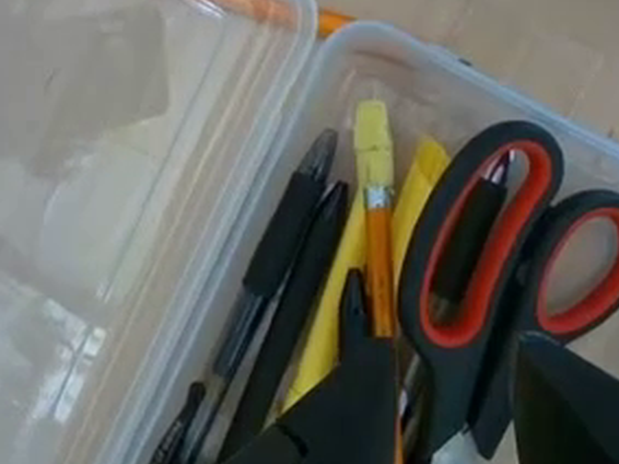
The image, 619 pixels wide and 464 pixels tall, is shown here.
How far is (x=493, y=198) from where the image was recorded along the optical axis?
0.20 m

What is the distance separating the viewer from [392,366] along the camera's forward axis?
90mm

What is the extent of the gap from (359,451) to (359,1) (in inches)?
6.99

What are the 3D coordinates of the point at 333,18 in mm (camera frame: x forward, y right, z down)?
(219, 8, -66)

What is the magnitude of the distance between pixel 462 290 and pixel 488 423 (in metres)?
0.04

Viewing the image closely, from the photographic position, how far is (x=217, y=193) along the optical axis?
0.23 meters

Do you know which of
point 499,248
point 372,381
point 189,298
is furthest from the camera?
point 189,298

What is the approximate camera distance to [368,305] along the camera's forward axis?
217 mm

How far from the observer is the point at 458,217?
20.5 centimetres

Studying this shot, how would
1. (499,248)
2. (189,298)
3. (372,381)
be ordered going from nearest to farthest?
(372,381)
(499,248)
(189,298)

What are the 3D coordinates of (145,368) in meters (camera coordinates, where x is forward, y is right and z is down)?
(0.233, -0.052, 0.044)

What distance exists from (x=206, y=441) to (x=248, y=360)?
30 millimetres

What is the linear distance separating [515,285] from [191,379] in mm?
107

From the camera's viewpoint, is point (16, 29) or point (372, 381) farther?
point (16, 29)

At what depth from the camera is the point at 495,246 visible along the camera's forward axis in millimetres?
203

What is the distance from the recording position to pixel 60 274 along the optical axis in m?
0.23

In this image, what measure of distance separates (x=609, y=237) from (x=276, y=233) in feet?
0.35

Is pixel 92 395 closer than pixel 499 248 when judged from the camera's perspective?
No

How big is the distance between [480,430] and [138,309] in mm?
114

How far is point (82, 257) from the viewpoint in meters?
0.23

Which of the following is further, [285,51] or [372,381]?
[285,51]

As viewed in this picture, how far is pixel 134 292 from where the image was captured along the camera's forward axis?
23.1cm

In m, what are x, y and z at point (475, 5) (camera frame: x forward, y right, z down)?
(0.216, 0.052, -0.070)
